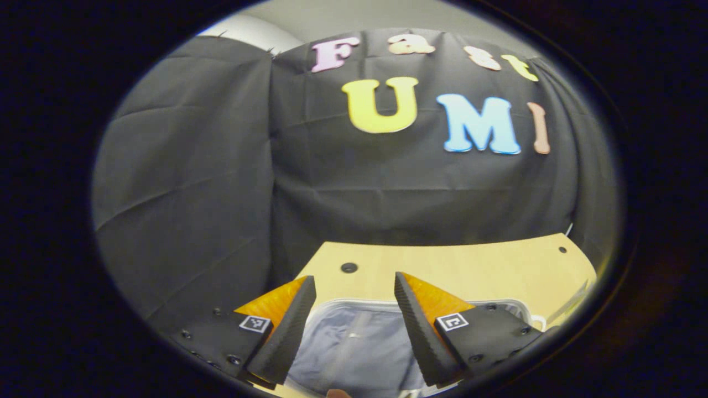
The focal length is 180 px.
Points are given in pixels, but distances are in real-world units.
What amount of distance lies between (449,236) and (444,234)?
0.03 m

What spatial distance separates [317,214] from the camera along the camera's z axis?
97.0 centimetres

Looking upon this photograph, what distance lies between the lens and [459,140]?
705 mm

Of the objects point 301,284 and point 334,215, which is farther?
point 334,215

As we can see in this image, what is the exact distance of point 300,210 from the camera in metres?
1.00

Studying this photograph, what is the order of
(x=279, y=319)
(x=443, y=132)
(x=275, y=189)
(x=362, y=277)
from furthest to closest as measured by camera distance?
(x=275, y=189), (x=443, y=132), (x=362, y=277), (x=279, y=319)

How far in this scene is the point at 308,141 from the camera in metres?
0.91

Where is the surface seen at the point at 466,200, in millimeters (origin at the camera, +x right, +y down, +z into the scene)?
(543, -15, 747)

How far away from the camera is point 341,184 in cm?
89.7

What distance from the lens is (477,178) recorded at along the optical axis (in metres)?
0.71

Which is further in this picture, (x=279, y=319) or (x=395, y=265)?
(x=395, y=265)

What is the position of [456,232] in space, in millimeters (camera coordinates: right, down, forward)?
(515, 173, 783)

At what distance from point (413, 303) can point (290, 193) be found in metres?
1.02

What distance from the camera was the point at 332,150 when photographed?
2.887ft

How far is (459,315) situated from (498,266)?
59.7 cm

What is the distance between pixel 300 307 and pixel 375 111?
0.92 metres

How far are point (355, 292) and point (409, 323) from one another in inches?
16.07

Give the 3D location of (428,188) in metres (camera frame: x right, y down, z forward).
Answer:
(0.346, -0.080, 0.784)

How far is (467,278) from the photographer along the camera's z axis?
410 millimetres

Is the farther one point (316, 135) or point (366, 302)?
point (316, 135)

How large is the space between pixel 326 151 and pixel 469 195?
77.9cm

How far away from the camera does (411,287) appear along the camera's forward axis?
10.9 centimetres

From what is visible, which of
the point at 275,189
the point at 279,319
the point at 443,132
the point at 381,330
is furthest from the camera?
the point at 275,189
